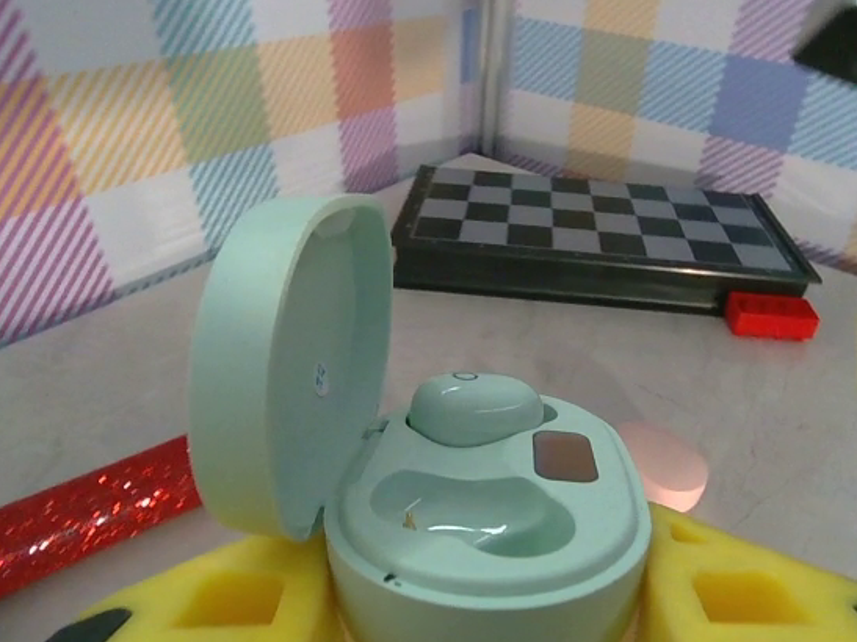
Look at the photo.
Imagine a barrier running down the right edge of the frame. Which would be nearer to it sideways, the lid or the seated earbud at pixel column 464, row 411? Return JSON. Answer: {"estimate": "the seated earbud"}
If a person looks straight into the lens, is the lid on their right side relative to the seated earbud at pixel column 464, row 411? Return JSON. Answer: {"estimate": "yes"}
